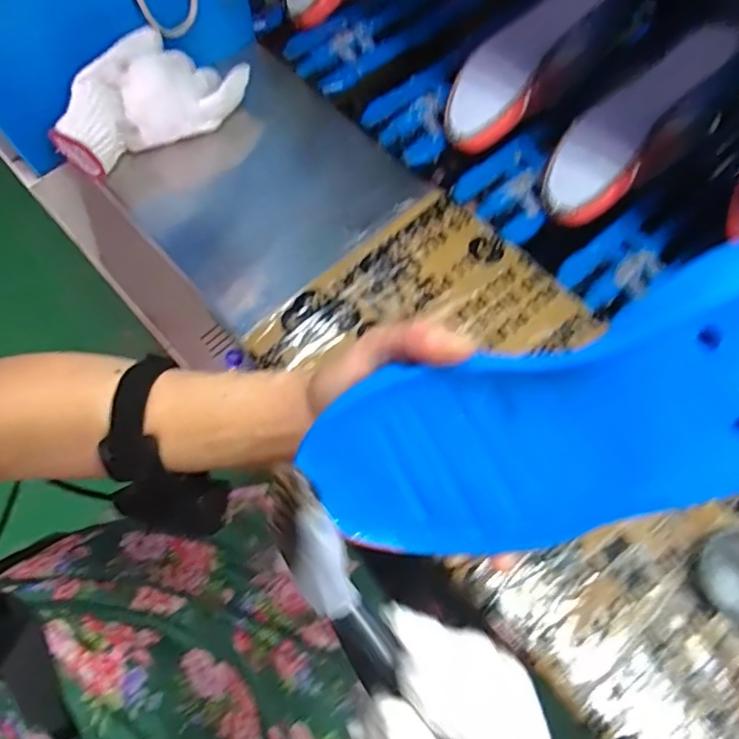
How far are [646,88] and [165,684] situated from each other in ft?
2.116

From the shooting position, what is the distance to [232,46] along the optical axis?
621 mm

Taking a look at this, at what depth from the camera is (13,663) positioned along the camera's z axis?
313 mm

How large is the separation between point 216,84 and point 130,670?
0.510m

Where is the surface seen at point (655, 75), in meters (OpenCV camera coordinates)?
(0.281, -0.288, 0.555)

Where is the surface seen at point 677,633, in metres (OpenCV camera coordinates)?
(0.220, 0.189, 0.401)

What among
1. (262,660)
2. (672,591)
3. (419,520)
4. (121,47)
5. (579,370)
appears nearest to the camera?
(579,370)

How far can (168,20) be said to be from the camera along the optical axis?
55.1 cm

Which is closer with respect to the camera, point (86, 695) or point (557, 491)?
point (557, 491)

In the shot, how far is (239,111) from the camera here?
60.5cm

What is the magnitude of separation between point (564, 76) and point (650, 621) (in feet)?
1.725

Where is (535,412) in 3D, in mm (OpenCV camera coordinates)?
(71, 19, 241)

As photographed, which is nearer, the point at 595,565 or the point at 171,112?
the point at 595,565

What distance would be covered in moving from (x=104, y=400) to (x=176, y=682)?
0.607 feet

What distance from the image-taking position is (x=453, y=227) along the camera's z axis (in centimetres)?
53.3

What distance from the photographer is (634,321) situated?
216 millimetres

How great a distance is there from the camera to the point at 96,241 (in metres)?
0.685

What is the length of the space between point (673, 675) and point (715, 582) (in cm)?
7.3

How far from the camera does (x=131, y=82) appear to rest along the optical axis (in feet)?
1.709

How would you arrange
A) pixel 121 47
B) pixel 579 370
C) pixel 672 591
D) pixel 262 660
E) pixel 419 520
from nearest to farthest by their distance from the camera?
pixel 579 370, pixel 419 520, pixel 672 591, pixel 262 660, pixel 121 47

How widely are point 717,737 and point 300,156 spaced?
2.306ft

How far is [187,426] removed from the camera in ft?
1.039

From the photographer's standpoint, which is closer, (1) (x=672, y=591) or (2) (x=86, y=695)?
(2) (x=86, y=695)
